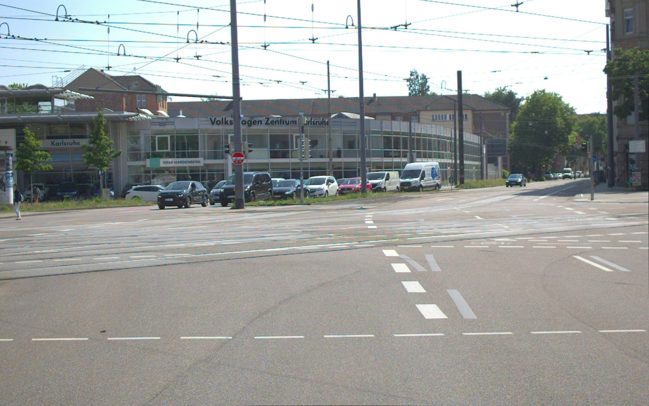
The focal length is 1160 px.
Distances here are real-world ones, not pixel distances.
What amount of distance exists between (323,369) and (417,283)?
783 centimetres

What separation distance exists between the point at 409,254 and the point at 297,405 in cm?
1416

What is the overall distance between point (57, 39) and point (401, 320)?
20394 millimetres

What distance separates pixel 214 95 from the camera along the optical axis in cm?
5602

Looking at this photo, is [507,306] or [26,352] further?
[507,306]

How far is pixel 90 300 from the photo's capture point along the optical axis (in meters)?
14.8

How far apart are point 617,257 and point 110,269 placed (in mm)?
9280

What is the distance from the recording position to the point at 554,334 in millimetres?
11656

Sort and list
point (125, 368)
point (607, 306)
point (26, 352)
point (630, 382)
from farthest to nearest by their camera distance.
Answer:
point (607, 306) → point (26, 352) → point (125, 368) → point (630, 382)

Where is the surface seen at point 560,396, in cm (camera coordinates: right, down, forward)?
(172, 141, 837)

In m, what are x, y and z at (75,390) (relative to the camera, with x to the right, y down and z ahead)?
(-1.79, 1.38, 8.42)

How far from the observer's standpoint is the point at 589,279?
17.7 metres

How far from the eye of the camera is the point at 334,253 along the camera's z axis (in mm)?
22406

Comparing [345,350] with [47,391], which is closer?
[47,391]

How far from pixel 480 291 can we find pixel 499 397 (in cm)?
778

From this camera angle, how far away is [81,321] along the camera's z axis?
12692 millimetres

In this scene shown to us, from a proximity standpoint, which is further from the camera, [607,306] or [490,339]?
[607,306]

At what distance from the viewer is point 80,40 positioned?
31.3 m

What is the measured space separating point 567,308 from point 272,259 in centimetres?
796

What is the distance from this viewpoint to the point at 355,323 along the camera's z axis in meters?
12.6

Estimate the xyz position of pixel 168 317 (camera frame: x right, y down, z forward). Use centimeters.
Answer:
(-173, 132, 1297)

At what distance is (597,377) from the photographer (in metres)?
9.05

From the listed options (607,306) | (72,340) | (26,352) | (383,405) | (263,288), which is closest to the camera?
(383,405)
